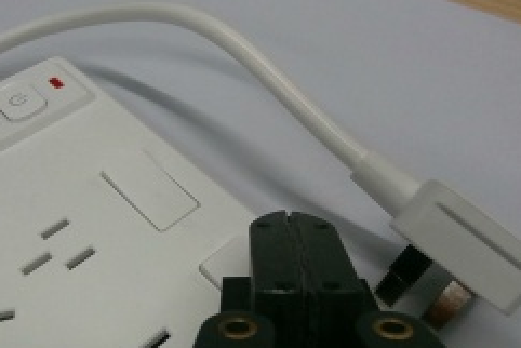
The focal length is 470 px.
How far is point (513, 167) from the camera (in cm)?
17.0
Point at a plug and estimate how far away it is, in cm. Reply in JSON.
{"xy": [496, 264], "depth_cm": 10.9}
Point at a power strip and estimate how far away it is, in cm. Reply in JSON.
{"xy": [46, 238], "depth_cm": 12.2}
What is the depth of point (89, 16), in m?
0.181
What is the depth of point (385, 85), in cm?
19.8
